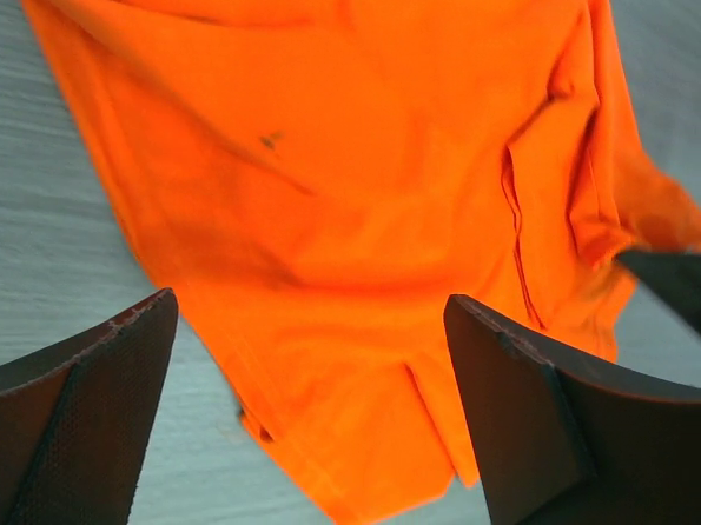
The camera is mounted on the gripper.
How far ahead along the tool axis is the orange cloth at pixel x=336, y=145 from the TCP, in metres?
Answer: 0.089 metres in the pointing direction.
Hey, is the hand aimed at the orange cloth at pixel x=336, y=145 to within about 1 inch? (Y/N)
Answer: Y
